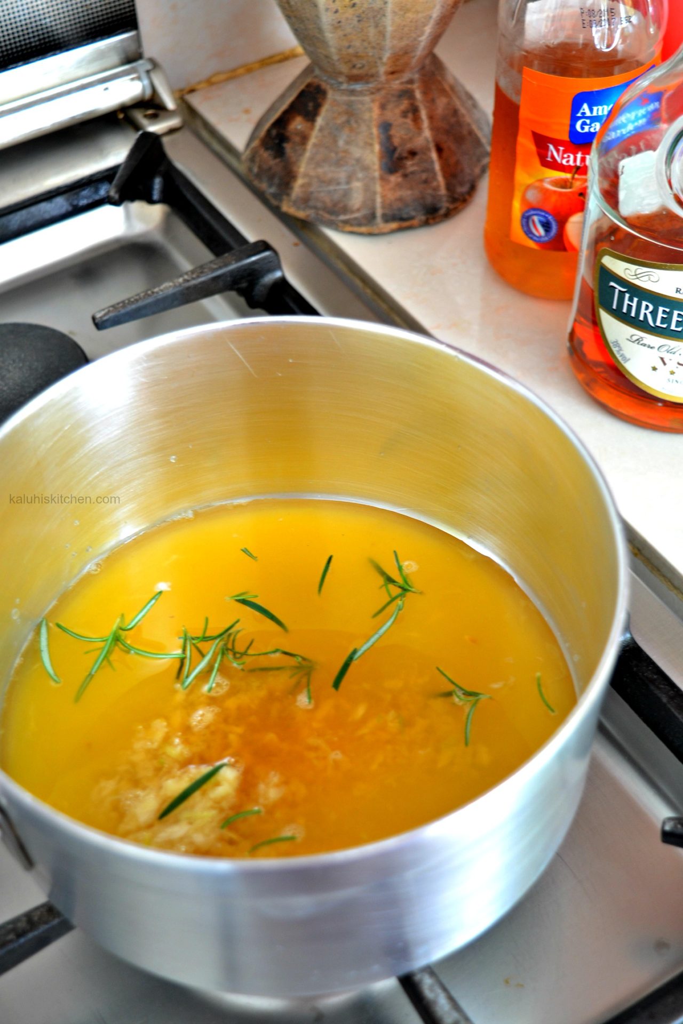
**what is distance of the orange bottle label at pixel (x=557, y=154) to the camera
A) 557 mm
B) 1215 mm
C) 823 mm**
C

**Is the surface at (x=659, y=534) out past 1600 mm from the camera?
A) Yes
B) No**
B

**Roughly how far is the orange bottle label at pixel (x=557, y=154) from the surface at (x=465, y=570) in the actual scene?
A) 222 mm
B) 157 mm**
A

**Is the surface at (x=414, y=87) more in the foreground than the surface at (x=118, y=788)?
A) Yes
B) No**
B

**What's the 3D distance the surface at (x=118, y=788) to the surface at (x=659, y=534)?
A) 131 mm
B) 286 mm**
B

**Guess how far the surface at (x=465, y=570) is from the lens.
A) 799 mm
B) 366 mm**
A

